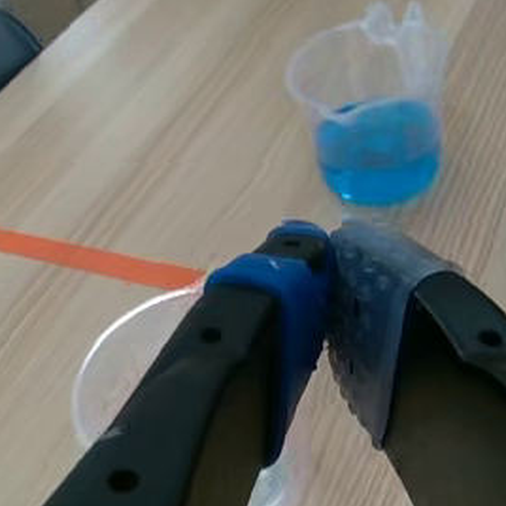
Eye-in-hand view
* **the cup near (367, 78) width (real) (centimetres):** 8
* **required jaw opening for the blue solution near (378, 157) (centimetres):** 7
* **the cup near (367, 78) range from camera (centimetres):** 48
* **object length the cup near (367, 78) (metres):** 0.13
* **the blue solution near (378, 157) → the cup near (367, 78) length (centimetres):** 8
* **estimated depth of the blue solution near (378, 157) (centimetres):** 43
